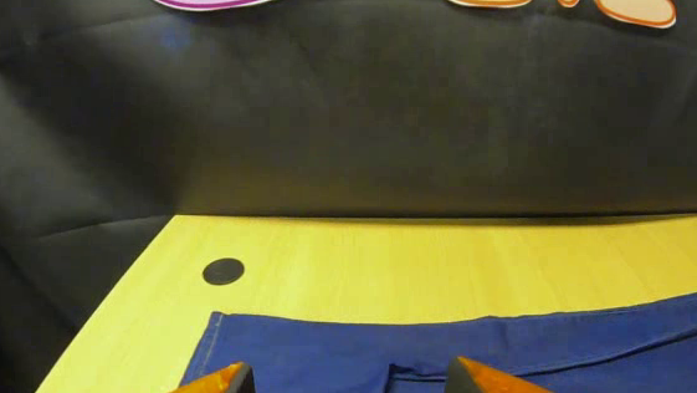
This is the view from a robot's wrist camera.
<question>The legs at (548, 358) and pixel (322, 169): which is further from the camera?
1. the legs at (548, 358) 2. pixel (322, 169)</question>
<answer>2</answer>
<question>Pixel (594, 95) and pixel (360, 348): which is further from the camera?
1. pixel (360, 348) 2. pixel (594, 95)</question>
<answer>2</answer>
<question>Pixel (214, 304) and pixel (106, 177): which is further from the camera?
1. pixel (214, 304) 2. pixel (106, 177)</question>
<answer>2</answer>
